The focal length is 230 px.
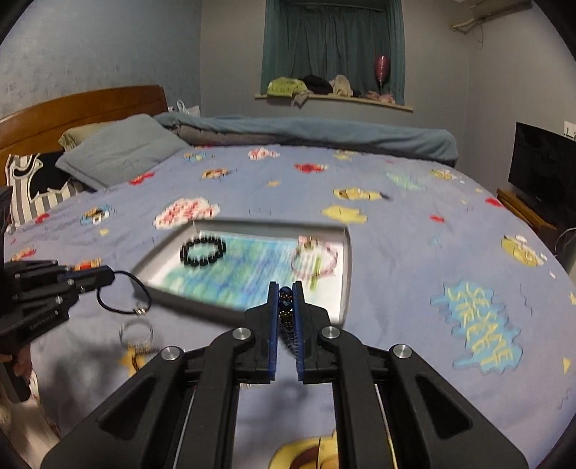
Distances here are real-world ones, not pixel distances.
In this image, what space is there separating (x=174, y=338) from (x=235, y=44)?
265.3 centimetres

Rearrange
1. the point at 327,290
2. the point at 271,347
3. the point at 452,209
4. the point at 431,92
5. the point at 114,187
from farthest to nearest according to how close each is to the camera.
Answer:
the point at 431,92, the point at 114,187, the point at 452,209, the point at 327,290, the point at 271,347

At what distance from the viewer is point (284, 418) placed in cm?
14.8

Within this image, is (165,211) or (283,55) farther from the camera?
(283,55)

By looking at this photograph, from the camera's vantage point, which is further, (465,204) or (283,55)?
(283,55)

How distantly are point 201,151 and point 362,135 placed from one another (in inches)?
32.64

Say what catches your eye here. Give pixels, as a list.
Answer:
- black bead bracelet (203, 251)
- thin black cord bracelet (124, 292)
- grey tray (345, 272)
- pink bracelet (315, 261)
- dark blue bead bracelet (286, 317)

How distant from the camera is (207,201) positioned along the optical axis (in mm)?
556

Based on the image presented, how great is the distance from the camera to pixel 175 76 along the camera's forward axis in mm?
1573

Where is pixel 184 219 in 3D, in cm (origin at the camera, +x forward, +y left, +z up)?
(47.3, 23.1, 3.4)

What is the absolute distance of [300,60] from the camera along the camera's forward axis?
7.204 ft

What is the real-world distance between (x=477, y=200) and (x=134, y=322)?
916 millimetres

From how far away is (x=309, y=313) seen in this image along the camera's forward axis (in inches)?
3.65

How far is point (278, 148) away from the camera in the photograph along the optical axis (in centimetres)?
108.8

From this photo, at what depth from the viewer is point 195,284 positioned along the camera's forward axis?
1.002 feet

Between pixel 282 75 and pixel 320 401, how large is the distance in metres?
2.77

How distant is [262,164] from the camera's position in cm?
84.4

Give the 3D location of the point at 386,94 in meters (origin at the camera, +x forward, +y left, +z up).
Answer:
(2.068, -1.134, 1.596)
